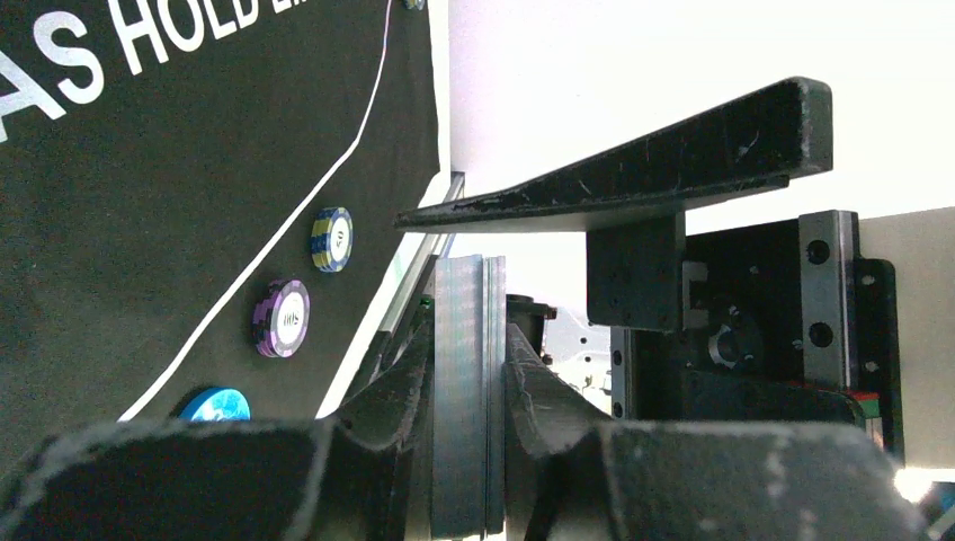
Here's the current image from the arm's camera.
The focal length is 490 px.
To reach the yellow-and-blue chip located at x=332, y=237, the hand has to go left.
